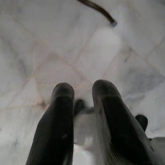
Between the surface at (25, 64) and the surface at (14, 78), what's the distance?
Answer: about 8.2 centimeters
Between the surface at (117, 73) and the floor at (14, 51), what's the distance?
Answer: about 48.9 centimeters
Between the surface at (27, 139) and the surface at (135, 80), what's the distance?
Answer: about 57.5 centimeters
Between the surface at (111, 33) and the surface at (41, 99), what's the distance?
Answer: about 45.0 centimeters
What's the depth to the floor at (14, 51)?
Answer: about 62.6 centimeters
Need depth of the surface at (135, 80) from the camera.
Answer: about 68.2 centimeters
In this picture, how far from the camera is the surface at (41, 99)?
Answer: about 63.2 centimeters
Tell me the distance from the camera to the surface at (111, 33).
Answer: about 67.3 centimeters
